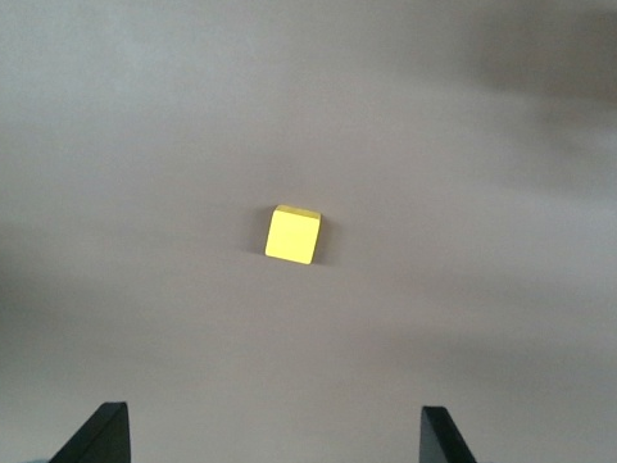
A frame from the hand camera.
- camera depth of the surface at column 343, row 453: 61 cm
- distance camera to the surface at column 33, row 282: 59 cm
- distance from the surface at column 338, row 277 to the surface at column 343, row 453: 23 cm
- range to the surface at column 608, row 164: 54 cm
